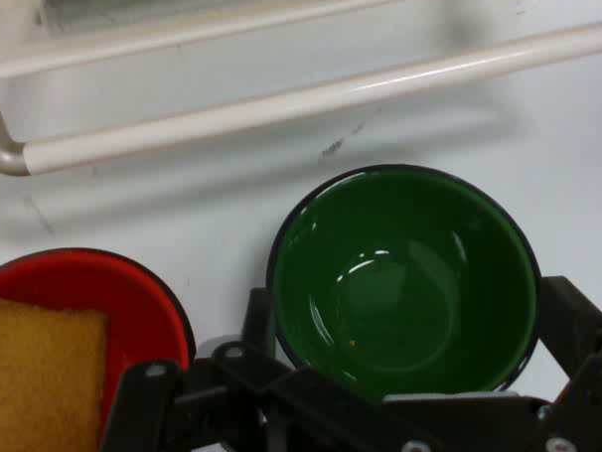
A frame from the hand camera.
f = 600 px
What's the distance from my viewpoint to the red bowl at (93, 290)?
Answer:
13.8 inches
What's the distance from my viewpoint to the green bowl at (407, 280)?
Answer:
15.1 inches
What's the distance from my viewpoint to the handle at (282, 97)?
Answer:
12.1 inches
